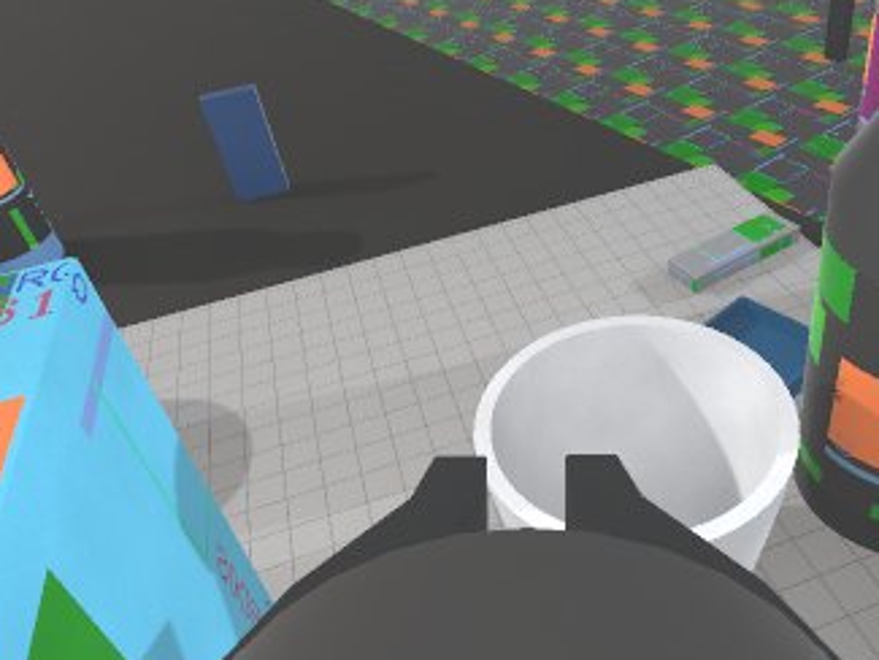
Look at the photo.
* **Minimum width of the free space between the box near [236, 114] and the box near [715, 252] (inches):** 9.6
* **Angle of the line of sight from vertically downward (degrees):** 52
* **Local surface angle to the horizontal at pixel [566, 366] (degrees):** 83
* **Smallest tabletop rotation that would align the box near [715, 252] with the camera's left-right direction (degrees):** 26
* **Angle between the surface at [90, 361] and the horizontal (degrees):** 90
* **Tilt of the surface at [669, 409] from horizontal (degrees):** 81
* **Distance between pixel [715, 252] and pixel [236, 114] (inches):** 10.8
